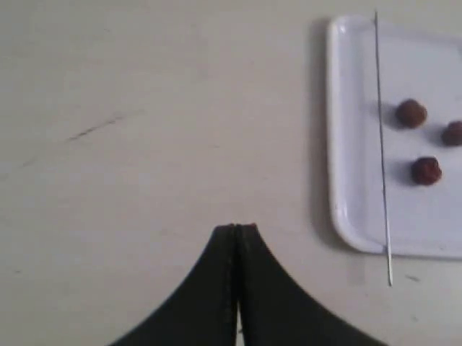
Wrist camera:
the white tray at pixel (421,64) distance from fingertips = 36.9 cm
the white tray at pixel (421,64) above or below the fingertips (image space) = Above
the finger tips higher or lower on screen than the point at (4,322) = Higher
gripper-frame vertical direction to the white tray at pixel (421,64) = Up
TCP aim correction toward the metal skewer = Right by 16.0 cm, up by 4.3 cm
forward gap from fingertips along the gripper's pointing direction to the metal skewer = 30.5 cm
